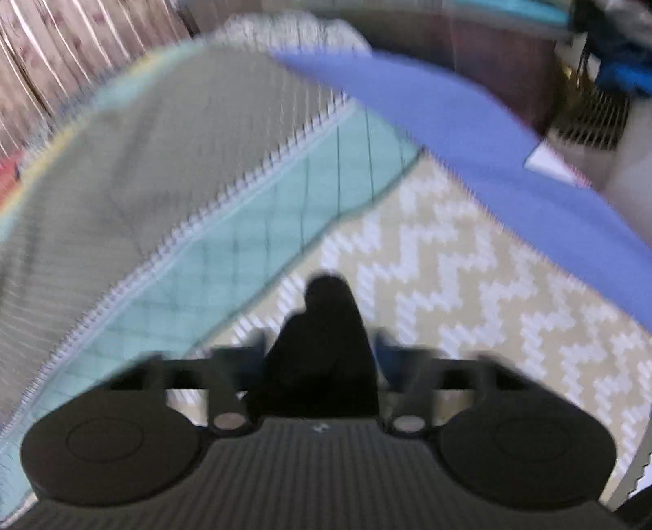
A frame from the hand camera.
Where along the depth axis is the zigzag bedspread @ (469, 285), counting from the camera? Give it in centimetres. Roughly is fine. 16
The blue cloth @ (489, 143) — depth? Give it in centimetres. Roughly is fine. 21
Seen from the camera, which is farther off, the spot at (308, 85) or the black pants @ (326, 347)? spot at (308, 85)
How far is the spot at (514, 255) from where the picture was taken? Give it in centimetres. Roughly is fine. 16
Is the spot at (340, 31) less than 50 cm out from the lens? yes
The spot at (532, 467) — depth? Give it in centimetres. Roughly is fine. 4
